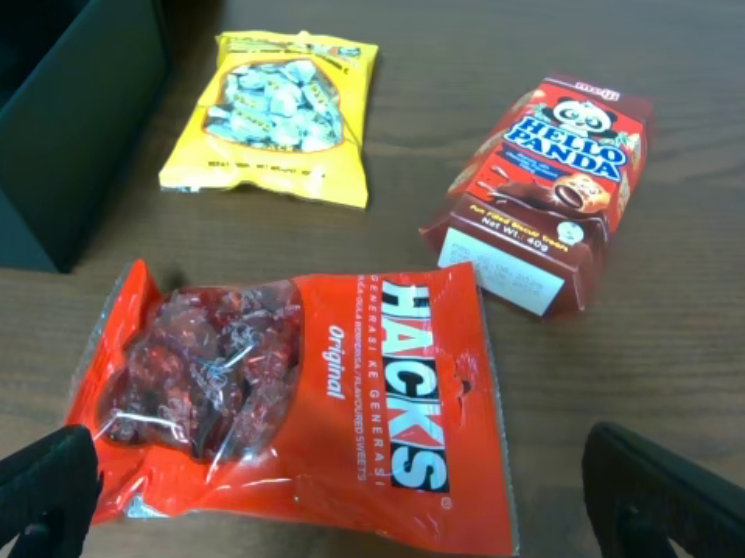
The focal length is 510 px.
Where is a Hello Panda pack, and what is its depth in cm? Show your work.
Location: (543, 187)
Edges: (473, 156), (620, 220)
Apparent size = sqrt((620 - 473)^2 + (220 - 156)^2) = 160 px
Physical size ≈ 7.5 cm
Distance from the camera = focal length * physical size / apparent size = 510 * 7.5 / 160 = 23.9 cm
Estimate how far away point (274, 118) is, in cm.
28.4
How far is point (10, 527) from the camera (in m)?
0.073
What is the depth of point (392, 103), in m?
0.331
